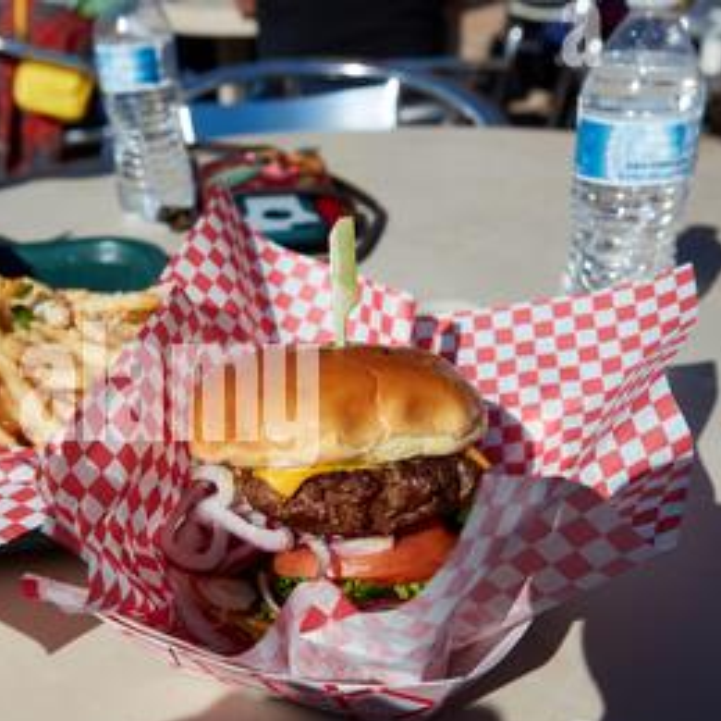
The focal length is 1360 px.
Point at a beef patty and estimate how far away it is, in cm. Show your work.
Location: (370, 497)
Opposite edges: (256, 508), (475, 486)
Span in pixels = √((475 − 256)² + (508 − 486)²) = 220 px
Physical span ≈ 8.5 cm
Depth = focal length × physical span / span in pixels = 1360 × 8.5 / 220 = 52.5 cm
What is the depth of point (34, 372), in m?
0.650
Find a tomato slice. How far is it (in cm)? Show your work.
Location: (378, 564)
Opposite edges: (275, 572), (453, 550)
Span in pixels = √((453 − 275)² + (572 − 550)²) = 179 px
Physical span ≈ 7.1 cm
Depth = focal length × physical span / span in pixels = 1360 × 7.1 / 179 = 53.9 cm
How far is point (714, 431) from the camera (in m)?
0.617
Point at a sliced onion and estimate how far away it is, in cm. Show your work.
Location: (245, 528)
Opposite edges: (201, 506), (289, 547)
Span in pixels = √((289 − 201)² + (547 − 506)²) = 97 px
Physical span ≈ 3.9 cm
Depth = focal length × physical span / span in pixels = 1360 × 3.9 / 97 = 54.7 cm
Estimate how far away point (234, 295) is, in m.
0.639
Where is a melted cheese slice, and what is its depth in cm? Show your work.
Location: (306, 472)
Opposite edges: (256, 475), (483, 456)
Span in pixels = √((483 − 256)² + (475 − 456)²) = 228 px
Physical span ≈ 8.8 cm
Depth = focal length × physical span / span in pixels = 1360 × 8.8 / 228 = 52.5 cm
